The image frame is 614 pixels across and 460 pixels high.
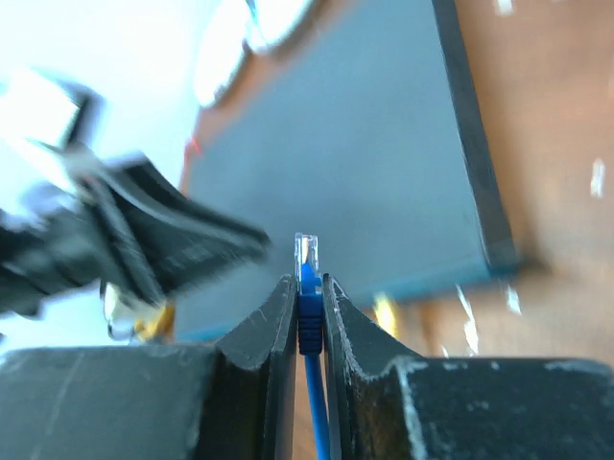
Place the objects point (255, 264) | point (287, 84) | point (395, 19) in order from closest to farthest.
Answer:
point (395, 19) < point (255, 264) < point (287, 84)

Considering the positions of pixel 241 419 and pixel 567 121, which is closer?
pixel 241 419

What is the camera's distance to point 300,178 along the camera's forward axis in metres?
0.367

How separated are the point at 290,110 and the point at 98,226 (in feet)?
0.793

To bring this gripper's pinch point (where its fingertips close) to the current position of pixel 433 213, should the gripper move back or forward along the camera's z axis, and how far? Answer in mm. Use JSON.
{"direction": "forward", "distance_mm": 93}

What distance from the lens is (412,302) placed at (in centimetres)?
29.1

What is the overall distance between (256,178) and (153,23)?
0.541 m

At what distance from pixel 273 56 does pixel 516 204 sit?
46.4 cm

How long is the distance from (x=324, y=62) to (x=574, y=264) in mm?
288

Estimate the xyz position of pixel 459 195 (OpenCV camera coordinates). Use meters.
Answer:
(0.088, -0.025, 0.231)

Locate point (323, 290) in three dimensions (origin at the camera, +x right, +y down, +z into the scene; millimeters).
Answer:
(3, 18, 122)

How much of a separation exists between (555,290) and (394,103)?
173 millimetres

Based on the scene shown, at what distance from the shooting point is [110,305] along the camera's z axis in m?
0.605

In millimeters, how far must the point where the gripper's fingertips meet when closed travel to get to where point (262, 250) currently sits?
133

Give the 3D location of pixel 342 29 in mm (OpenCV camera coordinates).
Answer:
(27, -203, 367)

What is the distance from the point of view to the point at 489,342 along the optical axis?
0.239 meters

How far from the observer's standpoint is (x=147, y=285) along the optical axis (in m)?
0.254

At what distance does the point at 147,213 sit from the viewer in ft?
0.806

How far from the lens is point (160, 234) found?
0.846 feet

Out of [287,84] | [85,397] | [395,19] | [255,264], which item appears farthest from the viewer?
[287,84]

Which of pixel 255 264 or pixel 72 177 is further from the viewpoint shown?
pixel 255 264

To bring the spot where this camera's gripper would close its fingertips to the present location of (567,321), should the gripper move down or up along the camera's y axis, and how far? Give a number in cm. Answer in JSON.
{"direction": "down", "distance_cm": 3.0}

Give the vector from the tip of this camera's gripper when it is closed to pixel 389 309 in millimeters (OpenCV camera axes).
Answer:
(54, 34, 116)

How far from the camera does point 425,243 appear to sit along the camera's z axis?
0.794ft

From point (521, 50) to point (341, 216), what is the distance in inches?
6.99

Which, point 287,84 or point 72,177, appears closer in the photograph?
point 72,177

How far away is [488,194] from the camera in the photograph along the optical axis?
0.240 m
